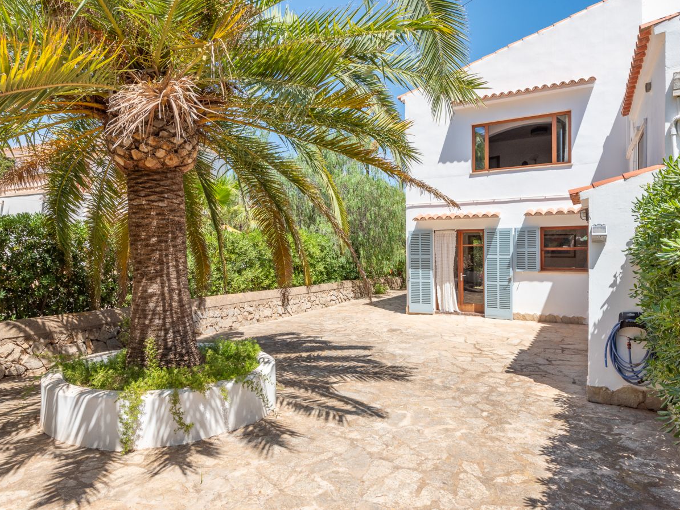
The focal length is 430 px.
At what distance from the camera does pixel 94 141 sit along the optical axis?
228 inches

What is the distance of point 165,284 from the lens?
498cm

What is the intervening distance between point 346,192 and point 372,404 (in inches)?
487

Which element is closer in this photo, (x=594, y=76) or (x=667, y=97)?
(x=667, y=97)

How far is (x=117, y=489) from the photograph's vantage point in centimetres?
343

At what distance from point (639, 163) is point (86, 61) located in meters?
9.15

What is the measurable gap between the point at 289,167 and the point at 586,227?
834 centimetres

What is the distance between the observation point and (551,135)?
11249mm

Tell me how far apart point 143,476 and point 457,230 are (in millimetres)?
10469

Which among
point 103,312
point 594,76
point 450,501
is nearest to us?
point 450,501

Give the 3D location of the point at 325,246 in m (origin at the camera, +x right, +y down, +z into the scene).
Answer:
(-0.50, -0.29, 14.94)

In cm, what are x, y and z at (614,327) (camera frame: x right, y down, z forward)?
(328, 86, 517)

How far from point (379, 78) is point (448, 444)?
4555 mm

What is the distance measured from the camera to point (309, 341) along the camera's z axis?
906cm

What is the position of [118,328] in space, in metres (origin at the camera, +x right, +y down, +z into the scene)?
(-4.11, 1.36, 7.87)

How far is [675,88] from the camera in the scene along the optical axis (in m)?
5.64

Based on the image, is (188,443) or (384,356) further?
(384,356)

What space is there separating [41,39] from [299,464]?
4.94m

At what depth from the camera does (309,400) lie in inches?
214

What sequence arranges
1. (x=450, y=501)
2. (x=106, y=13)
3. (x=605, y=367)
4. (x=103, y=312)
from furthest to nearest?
(x=103, y=312) > (x=605, y=367) > (x=106, y=13) > (x=450, y=501)

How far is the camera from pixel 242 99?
15.2 ft

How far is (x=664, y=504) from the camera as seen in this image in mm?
3251

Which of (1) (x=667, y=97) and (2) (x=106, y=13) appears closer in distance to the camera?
(2) (x=106, y=13)
